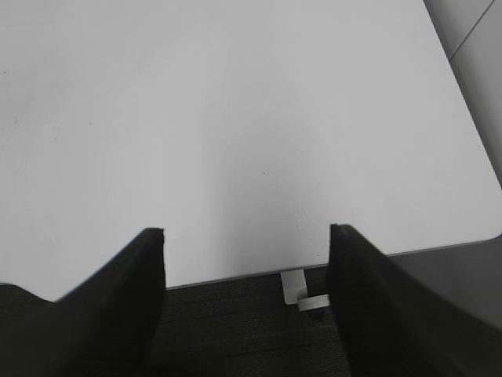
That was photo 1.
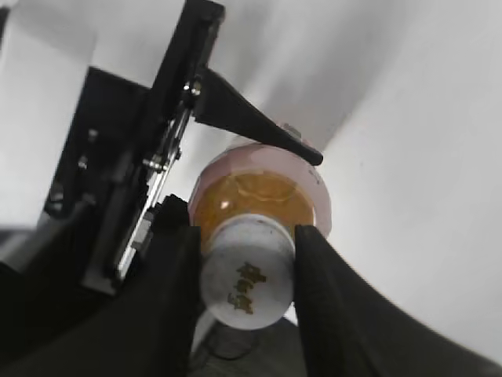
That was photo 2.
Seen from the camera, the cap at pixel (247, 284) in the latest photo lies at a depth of 0.105 m.
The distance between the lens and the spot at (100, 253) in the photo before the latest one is 0.318 m.
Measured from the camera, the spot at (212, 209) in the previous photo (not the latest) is 0.334 m away.
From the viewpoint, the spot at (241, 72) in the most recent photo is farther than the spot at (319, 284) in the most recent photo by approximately 0.230 m.
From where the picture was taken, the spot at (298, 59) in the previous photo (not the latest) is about 0.396 m away.
